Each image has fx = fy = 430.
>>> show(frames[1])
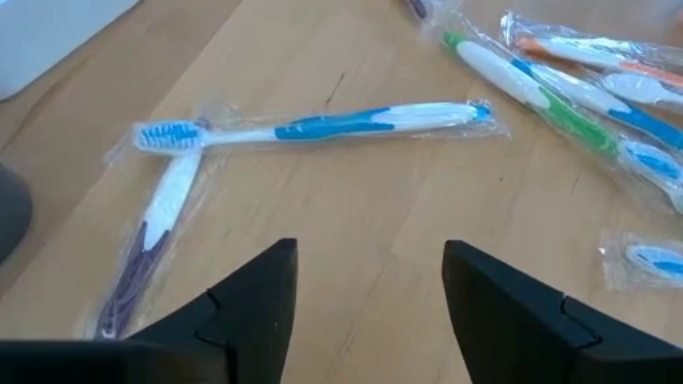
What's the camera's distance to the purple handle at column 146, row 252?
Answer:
7.5 in
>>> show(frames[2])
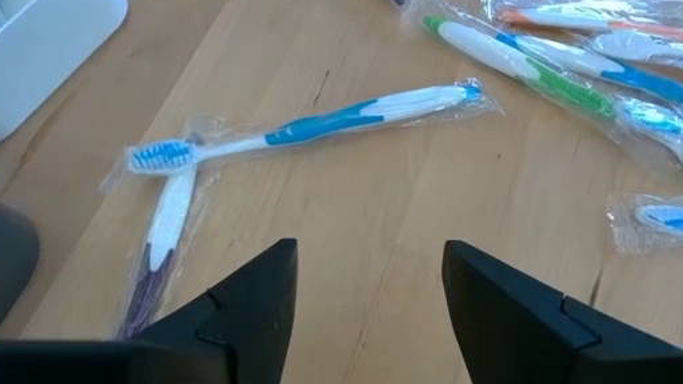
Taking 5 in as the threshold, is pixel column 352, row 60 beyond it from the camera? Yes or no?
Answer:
yes
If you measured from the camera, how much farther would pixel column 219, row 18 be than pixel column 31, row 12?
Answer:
2.4 in
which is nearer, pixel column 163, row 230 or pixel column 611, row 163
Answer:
pixel column 163, row 230
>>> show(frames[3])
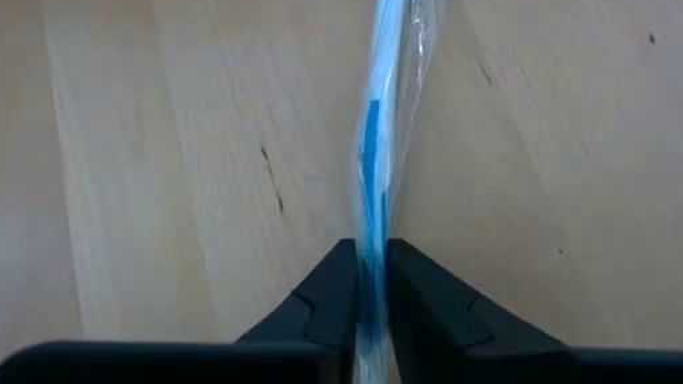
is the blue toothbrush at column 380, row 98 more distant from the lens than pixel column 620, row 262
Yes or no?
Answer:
yes
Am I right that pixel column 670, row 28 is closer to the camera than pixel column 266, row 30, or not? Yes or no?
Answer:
yes
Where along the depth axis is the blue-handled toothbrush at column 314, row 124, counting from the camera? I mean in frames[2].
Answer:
8.5 in
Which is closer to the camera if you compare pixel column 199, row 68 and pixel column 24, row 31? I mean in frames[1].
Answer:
pixel column 24, row 31
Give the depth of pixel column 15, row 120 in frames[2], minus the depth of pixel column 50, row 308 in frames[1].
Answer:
1.1 in
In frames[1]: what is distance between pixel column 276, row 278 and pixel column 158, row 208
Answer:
5.2 in
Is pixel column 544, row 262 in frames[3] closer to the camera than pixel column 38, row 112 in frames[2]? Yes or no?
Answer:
yes
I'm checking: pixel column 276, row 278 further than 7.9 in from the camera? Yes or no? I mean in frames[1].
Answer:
no
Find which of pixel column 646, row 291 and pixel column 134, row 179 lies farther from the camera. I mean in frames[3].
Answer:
pixel column 134, row 179
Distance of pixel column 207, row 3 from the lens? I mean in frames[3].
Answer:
5.5 in
